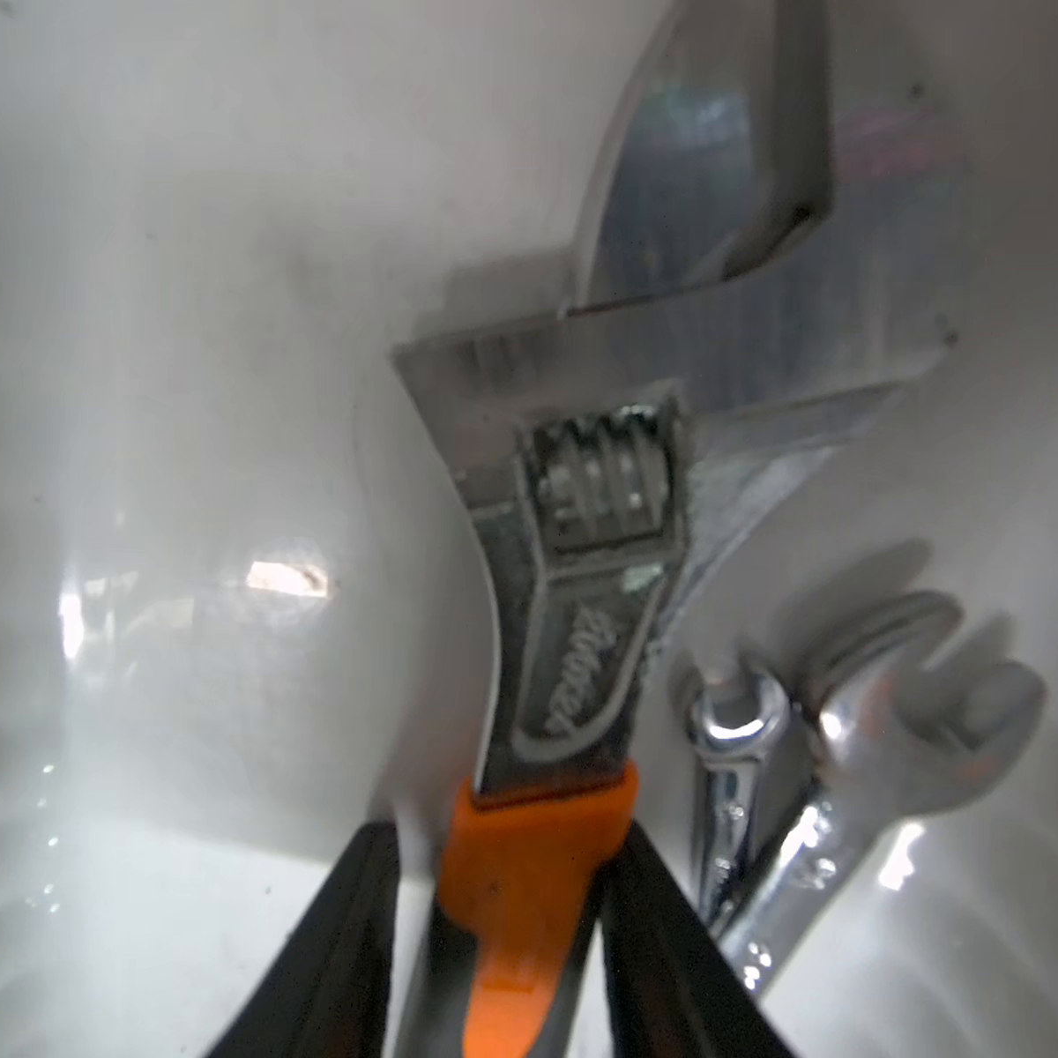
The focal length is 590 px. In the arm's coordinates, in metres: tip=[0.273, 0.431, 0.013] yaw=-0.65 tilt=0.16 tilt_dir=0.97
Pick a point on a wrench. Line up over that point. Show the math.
Wrench: pixel (892, 769)
Spot straight below the gripper: (466, 860)
Gap right in the picture: about 0.061 m
Gap up in the picture: about 0.021 m
Picture right, in the arm's axes = (cos(yaw), sin(yaw)) = (cos(-0.65), sin(-0.65)) = (0.796, -0.605)
Picture up, in the arm's axes = (-sin(yaw), cos(yaw)) = (0.605, 0.796)
Move = gap right * picture right + gap up * picture up = 0.061 * (0.796, -0.605) + 0.021 * (0.605, 0.796) = (0.061, -0.020) m
Goal = tip + move = (0.273, 0.431) + (0.061, -0.020) = (0.334, 0.411) m
Length of the move = sqrt(0.061^2 + (-0.020)^2) = 0.064 m
Already lined up (within 0.02 m)? 0.064 >= 0.02, so no
